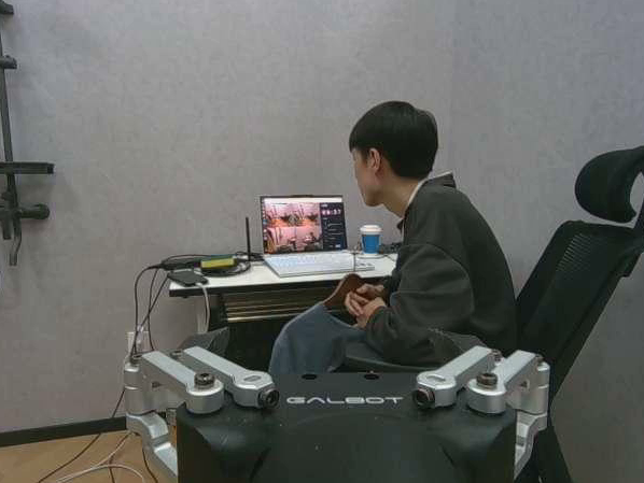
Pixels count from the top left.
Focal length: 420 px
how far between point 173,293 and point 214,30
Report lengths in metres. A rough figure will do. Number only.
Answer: 1.1
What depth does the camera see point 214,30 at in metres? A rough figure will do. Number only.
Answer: 1.7
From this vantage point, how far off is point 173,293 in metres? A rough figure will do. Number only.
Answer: 1.2
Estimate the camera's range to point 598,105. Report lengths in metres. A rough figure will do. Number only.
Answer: 1.3
